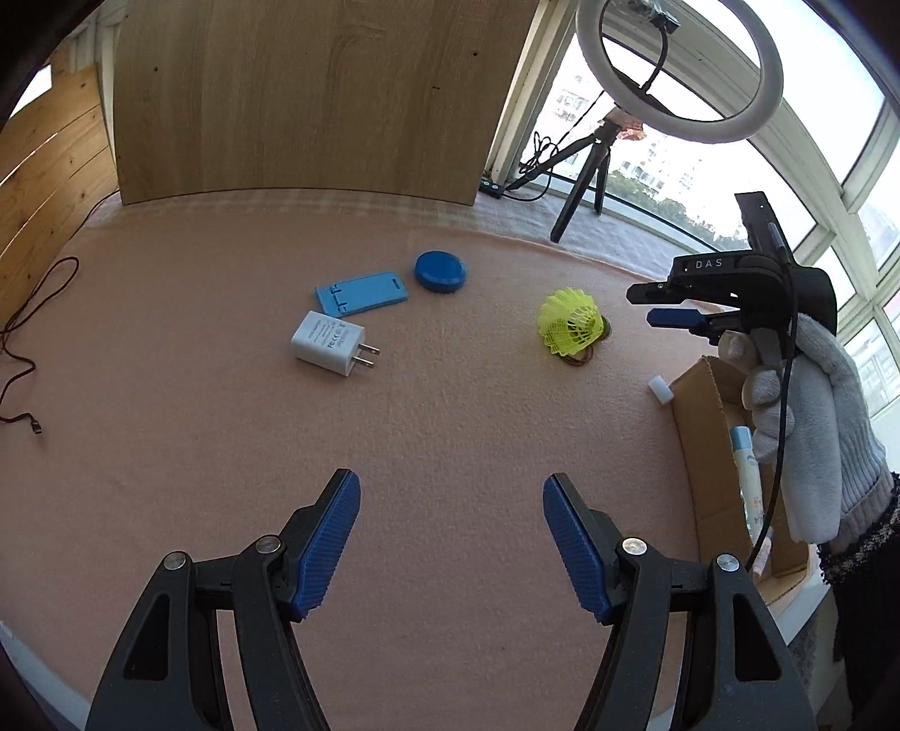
Input: If this shot were printed on clear film and looked at from the back, would the blue round lid appear on the right or left of the small white block located at x=660, y=388?
Output: Right.
Input: Once the image is turned upside down by a half-turn rotation, is the white charger on the right or left of the small white block located at x=660, y=388?
Output: Right.
